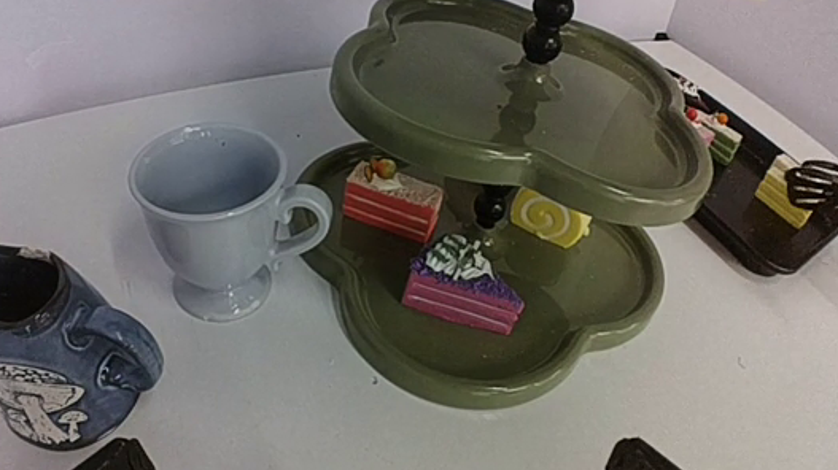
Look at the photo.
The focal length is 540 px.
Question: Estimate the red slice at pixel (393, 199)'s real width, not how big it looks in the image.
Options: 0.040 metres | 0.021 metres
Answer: 0.040 metres

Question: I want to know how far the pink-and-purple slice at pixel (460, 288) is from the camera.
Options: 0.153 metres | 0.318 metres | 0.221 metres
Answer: 0.318 metres

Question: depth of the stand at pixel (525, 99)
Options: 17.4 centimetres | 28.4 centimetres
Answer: 28.4 centimetres

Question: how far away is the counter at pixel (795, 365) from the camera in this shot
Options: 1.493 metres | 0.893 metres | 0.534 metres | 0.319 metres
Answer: 0.319 metres

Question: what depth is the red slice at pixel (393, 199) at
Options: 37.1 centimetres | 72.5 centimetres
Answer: 37.1 centimetres

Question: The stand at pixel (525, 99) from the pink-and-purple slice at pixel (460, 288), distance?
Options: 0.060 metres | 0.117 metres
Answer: 0.117 metres

